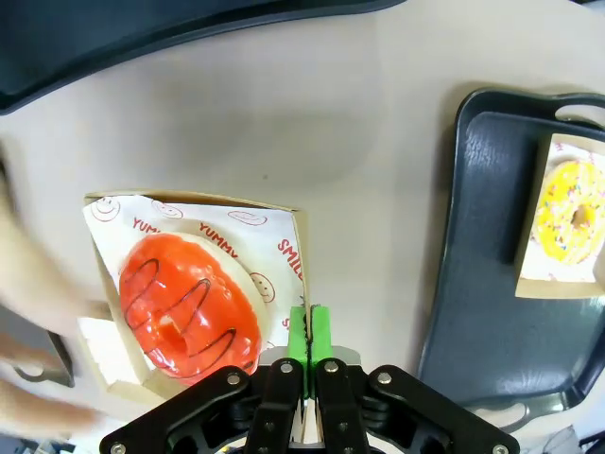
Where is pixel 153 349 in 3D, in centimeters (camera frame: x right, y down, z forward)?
(-7.1, 5.3, 14.1)

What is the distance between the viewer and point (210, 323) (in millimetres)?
134

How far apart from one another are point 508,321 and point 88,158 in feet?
1.505

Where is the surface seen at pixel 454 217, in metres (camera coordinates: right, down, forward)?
(0.125, -0.015, 0.273)

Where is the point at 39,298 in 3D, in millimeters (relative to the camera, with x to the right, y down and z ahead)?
(-374, 89, 371)

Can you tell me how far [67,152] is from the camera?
284 millimetres

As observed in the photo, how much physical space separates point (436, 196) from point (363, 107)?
0.095 m

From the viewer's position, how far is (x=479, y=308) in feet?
1.010

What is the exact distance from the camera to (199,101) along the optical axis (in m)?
0.257

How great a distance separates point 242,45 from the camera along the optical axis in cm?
23.7

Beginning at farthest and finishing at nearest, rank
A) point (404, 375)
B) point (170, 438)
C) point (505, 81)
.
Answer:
point (505, 81) → point (404, 375) → point (170, 438)

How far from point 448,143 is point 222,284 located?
0.211m

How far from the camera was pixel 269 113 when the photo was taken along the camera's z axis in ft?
0.843

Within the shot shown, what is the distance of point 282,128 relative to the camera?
26.1cm

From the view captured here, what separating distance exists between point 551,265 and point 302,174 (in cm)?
24.3

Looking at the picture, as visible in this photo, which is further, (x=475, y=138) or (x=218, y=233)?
(x=475, y=138)

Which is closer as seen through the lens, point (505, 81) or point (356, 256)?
point (505, 81)

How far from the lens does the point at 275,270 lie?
145 millimetres

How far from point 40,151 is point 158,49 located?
0.185 m

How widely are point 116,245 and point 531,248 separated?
298 mm

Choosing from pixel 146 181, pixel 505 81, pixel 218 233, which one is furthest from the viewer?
pixel 146 181

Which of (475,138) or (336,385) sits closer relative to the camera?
(336,385)

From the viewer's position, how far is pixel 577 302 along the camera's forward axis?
11.65 inches
